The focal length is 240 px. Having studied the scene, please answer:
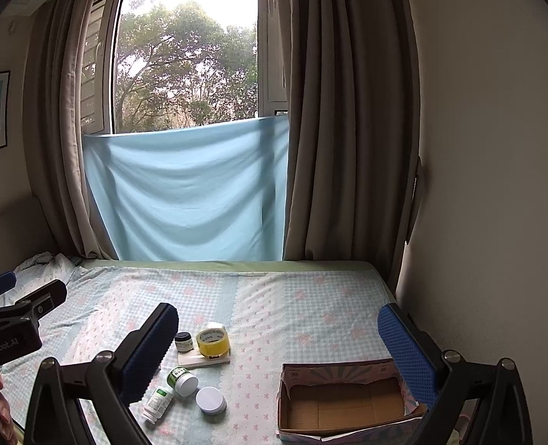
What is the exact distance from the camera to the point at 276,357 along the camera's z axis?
1.918 ft

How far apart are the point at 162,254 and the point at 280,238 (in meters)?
0.709

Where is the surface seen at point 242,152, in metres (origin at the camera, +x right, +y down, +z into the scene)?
(-0.152, -0.336, 1.087)

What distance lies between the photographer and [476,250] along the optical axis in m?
0.517

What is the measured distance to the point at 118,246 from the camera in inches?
50.06

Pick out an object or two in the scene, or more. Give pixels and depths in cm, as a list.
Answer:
- cardboard box [344, 400]: 43.4 cm

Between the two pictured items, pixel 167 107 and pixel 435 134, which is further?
pixel 167 107

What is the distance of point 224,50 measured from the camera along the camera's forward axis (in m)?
0.933

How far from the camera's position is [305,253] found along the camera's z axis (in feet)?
3.553

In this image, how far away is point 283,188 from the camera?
115.9 cm

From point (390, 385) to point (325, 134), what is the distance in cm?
85.6

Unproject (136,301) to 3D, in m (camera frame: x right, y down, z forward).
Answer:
(-0.547, 0.304, 0.782)

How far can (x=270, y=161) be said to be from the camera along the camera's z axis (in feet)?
3.630

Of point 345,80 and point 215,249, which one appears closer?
point 345,80

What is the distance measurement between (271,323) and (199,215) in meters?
0.726

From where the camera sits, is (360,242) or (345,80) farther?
(360,242)

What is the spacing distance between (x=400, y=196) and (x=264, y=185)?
25.19 inches

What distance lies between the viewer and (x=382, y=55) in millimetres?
716
